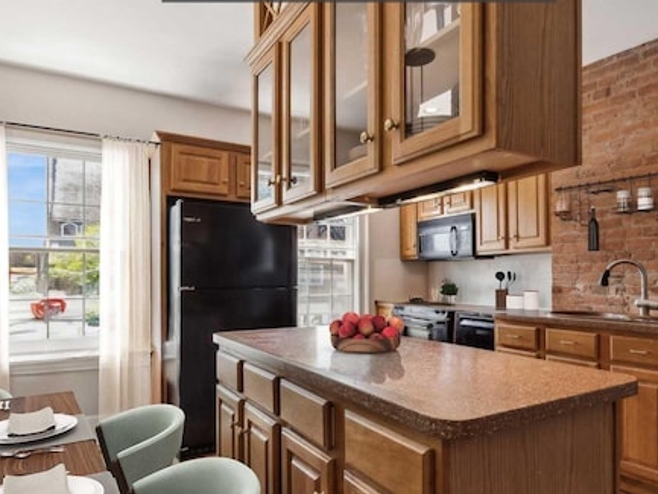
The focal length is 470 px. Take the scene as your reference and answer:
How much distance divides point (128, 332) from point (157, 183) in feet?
3.95

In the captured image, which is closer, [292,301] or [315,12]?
[315,12]

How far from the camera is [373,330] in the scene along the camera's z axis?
1.93 meters

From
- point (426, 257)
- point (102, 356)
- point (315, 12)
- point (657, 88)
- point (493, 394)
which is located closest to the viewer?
point (493, 394)

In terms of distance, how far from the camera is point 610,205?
10.7 feet

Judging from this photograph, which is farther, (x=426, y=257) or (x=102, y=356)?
(x=426, y=257)

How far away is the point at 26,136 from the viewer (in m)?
3.72

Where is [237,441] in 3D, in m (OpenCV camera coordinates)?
(-0.42, 0.92, 2.19)

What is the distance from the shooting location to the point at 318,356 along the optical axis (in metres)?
1.78

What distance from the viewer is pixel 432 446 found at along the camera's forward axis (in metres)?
1.04

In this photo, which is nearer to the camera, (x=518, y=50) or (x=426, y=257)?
(x=518, y=50)

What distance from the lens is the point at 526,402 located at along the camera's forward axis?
1098mm

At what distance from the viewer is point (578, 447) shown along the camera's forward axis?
1.20 meters

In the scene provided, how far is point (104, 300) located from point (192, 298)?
813 mm

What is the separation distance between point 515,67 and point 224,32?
250cm

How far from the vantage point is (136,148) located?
3985mm

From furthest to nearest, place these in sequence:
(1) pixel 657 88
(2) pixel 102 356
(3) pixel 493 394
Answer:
1. (2) pixel 102 356
2. (1) pixel 657 88
3. (3) pixel 493 394

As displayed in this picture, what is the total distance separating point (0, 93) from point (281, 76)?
107 inches

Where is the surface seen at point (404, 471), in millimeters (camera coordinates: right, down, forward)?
(186, 548, 1103)

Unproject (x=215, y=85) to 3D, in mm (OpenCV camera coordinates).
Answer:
(-940, -1337, 4067)

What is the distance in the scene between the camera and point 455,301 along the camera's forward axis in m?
4.84

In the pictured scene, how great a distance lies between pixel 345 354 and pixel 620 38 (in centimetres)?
289

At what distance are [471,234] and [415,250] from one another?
35.4 inches
